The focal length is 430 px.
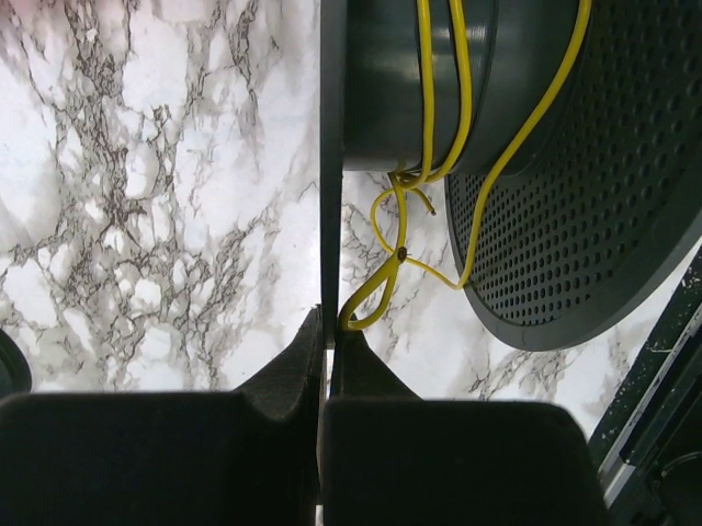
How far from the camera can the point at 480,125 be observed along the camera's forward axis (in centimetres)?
11.8

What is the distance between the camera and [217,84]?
0.260 meters

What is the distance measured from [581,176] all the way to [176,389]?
344mm

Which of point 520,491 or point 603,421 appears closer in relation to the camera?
point 520,491

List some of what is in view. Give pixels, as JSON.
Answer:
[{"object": "cable", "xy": [426, 89]}]

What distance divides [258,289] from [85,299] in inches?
5.52

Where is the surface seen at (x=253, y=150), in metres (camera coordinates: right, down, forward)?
(-0.064, -0.075, 0.274)

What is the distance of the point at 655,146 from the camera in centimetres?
8.3

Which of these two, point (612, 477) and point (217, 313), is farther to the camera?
point (612, 477)

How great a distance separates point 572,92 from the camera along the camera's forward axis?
11.0 cm

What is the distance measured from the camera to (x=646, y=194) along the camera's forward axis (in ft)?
0.282

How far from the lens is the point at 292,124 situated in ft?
0.871

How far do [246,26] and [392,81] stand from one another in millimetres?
180

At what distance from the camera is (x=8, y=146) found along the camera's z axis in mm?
288

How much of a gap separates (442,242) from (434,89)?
7.07 inches

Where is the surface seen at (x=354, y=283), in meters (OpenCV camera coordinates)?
(0.001, 0.011, 0.302)

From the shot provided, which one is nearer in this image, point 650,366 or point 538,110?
point 538,110

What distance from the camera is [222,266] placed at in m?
0.307
